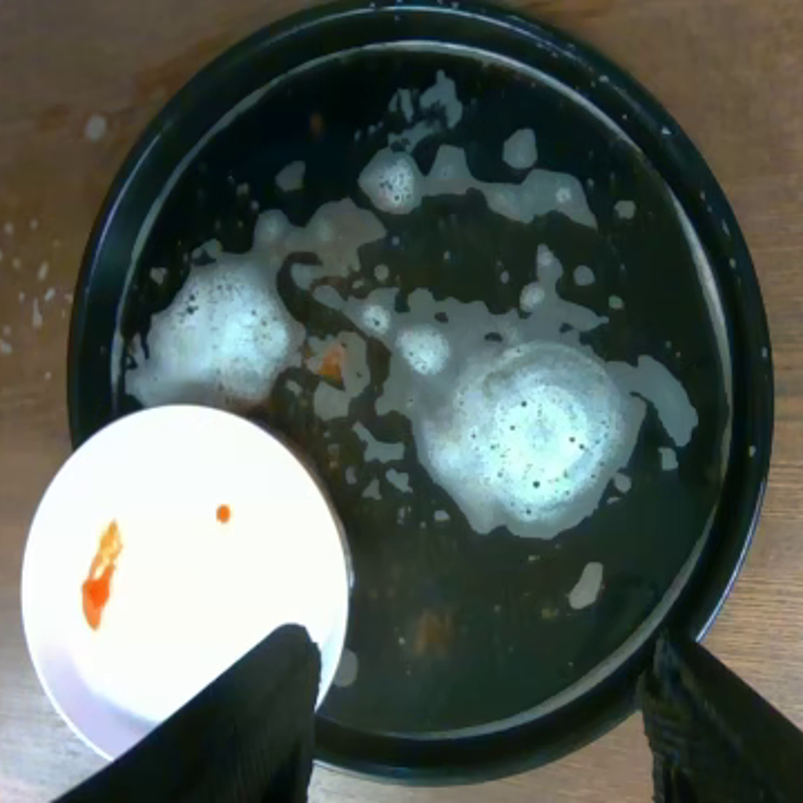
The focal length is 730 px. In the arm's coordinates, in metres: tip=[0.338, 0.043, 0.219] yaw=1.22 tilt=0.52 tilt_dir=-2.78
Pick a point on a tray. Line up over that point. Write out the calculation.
Tray: at (719, 293)
Spot straight below the gripper: (666, 463)
Error right in the image ≈ 0.020 m
Error up in the image ≈ 0.070 m
Image right, in the arm's axes = (cos(yaw), sin(yaw)) = (cos(1.22), sin(1.22)) = (0.344, 0.939)
Image up, in the arm's axes = (-sin(yaw), cos(yaw)) = (-0.939, 0.344)
Move = error right × image right + error up × image up = 0.020 × (0.344, 0.939) + 0.070 × (-0.939, 0.344) = (-0.059, 0.043) m
Target = tip + move = (0.338, 0.043) + (-0.059, 0.043) = (0.279, 0.086) m
Length of the move = √((-0.059)² + 0.043²) = 0.073 m
Lined up before the move (within 0.02 m)? 0.073 ≥ 0.02, so no
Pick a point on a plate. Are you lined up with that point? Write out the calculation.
Plate: at (184, 567)
Spot straight below the gripper: (666, 463)
Error right in the image ≈ -0.250 m
Error up in the image ≈ -0.070 m
Image right, in the arm's axes = (cos(yaw), sin(yaw)) = (cos(1.22), sin(1.22)) = (0.344, 0.939)
Image up, in the arm's axes = (-sin(yaw), cos(yaw)) = (-0.939, 0.344)
Move = error right × image right + error up × image up = -0.250 × (0.344, 0.939) + (-0.070) × (-0.939, 0.344) = (-0.020, -0.259) m
Target = tip + move = (0.338, 0.043) + (-0.020, -0.259) = (0.318, -0.216) m
Length of the move = √((-0.020)² + (-0.259)²) = 0.260 m
Lined up (within 0.02 m)? 0.260 ≥ 0.02, so no
